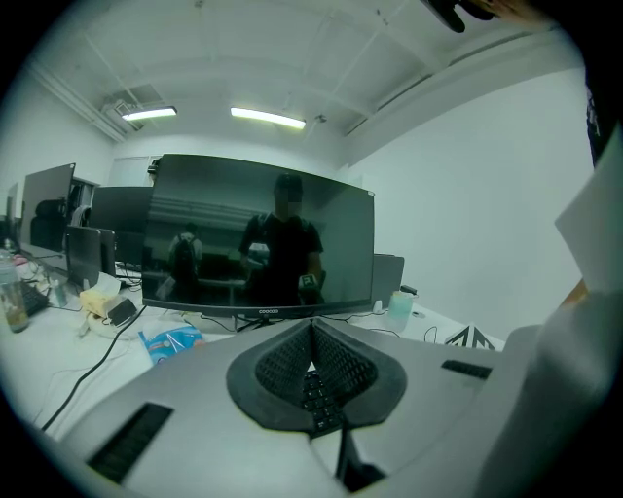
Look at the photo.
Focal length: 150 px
Query: Identify whichever of point (418, 139) and the dark monitor at (258, 239) lies farther from the camera.
A) the dark monitor at (258, 239) B) point (418, 139)
Result: B
Query: From the camera, how far is point (203, 126)?
A) 1.24 metres B) 2.12 metres
Result: B
Query: What distance separates point (262, 184) from the dark monitor at (258, 239)?
A) 0.04 metres B) 0.14 metres C) 0.09 metres D) 0.06 metres
Result: B
Query: Please compute the straight-line distance between point (268, 227) and point (418, 139).
A) 1.07 metres B) 2.28 metres C) 4.87 metres D) 10.38 metres
Result: B
Query: In terms of depth, which comes first from the camera: point (268, 227) or point (293, 130)?
A) point (293, 130) B) point (268, 227)
Result: B
